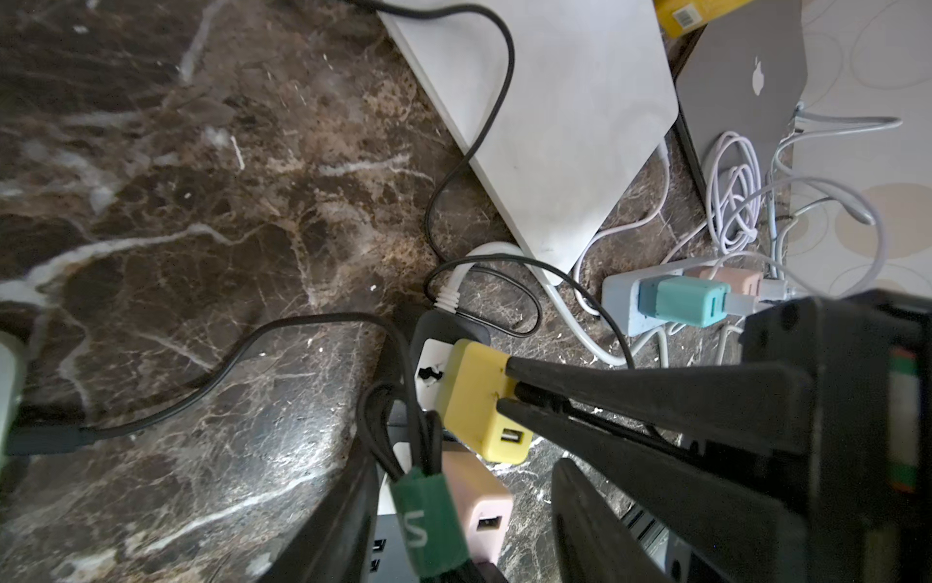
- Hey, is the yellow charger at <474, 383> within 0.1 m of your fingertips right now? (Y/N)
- Y
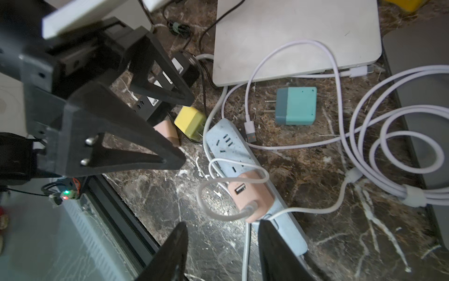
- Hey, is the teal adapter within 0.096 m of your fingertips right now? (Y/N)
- N
